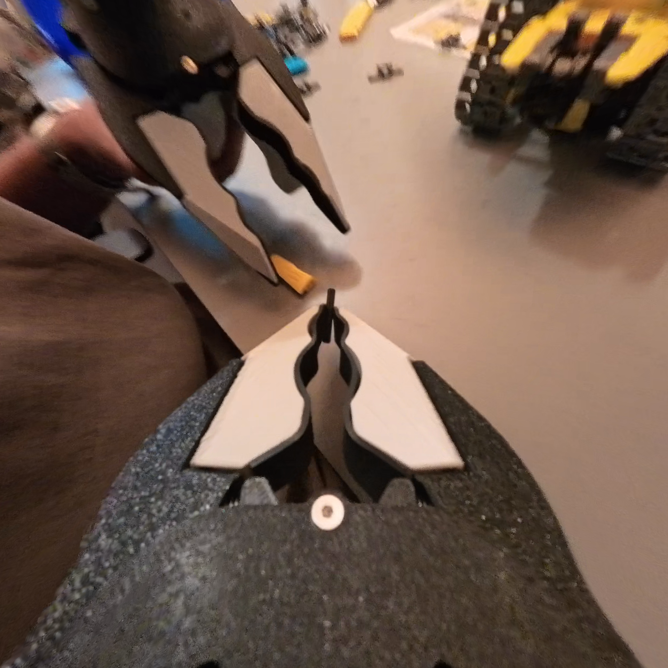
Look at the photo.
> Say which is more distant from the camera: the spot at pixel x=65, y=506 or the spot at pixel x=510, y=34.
spot at pixel x=510, y=34
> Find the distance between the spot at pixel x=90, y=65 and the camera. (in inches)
5.2
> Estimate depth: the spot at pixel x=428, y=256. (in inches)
7.5
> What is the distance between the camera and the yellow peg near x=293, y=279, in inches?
7.6
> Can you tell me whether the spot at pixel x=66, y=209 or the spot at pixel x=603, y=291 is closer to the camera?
spot at pixel x=603, y=291
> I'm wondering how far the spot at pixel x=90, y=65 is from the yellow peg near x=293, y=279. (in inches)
5.5
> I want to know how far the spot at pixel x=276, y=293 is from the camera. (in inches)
7.8
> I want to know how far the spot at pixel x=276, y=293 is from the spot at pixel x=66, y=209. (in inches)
7.5
